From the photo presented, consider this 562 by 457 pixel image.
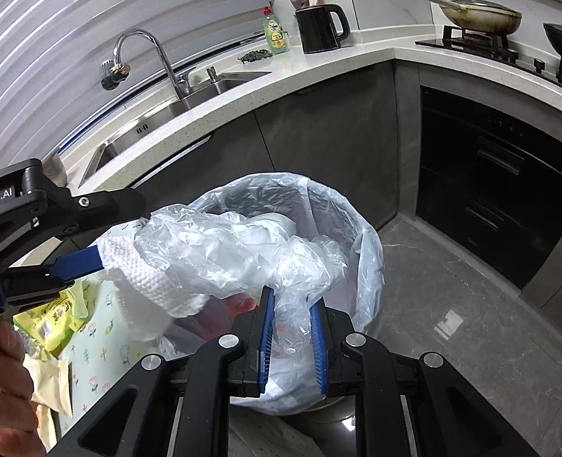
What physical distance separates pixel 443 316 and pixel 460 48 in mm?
956

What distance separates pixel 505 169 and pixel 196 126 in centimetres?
82.2

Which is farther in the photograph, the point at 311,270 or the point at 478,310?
the point at 478,310

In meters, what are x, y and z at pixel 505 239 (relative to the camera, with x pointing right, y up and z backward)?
(0.776, -0.037, -0.625)

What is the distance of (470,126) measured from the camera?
54.9cm

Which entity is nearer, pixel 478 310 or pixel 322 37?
pixel 322 37

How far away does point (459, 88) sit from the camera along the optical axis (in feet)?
1.639

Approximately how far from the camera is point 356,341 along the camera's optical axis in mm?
74

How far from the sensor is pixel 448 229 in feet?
2.906

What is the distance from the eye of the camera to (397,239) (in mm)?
1055

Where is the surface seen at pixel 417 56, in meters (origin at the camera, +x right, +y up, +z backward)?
(0.388, 0.499, -0.532)

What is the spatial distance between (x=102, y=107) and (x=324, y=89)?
0.856 metres

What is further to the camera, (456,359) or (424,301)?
(424,301)

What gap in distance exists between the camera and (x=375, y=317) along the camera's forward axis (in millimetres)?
179

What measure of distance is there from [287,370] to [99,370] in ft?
0.721

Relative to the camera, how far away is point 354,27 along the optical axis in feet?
2.101

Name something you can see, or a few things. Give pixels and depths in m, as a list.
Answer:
- paper towel (146, 278): 0.127 m
- black kettle (319, 29): 0.617 m
- dark oven (495, 183): 0.571 m

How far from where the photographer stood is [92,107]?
72.9 cm
